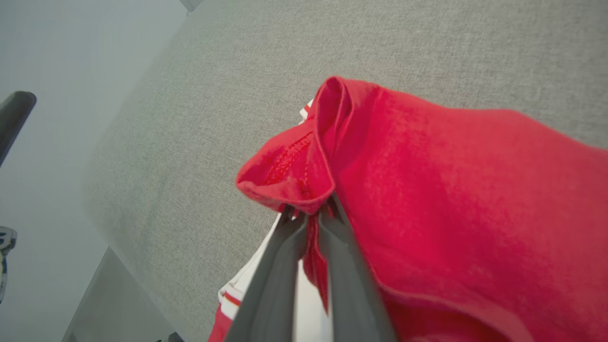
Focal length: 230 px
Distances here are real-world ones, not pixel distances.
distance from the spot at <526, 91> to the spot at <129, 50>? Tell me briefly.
82.4 cm or so.

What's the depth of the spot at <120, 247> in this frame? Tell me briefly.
Looks like 25.9 cm.

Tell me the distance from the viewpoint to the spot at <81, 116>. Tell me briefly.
That's 54.8 cm.

